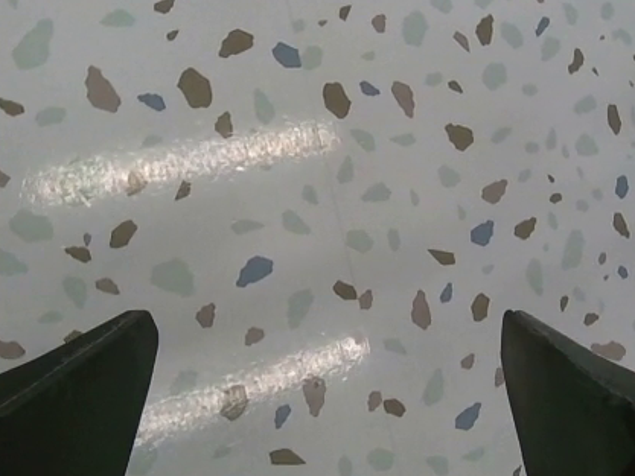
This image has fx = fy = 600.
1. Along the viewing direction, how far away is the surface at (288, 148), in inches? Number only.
11.5
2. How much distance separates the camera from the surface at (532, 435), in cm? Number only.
12.2
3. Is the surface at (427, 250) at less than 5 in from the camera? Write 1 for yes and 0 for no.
0
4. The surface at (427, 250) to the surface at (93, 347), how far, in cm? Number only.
22.6
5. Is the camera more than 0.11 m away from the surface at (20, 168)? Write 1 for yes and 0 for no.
1
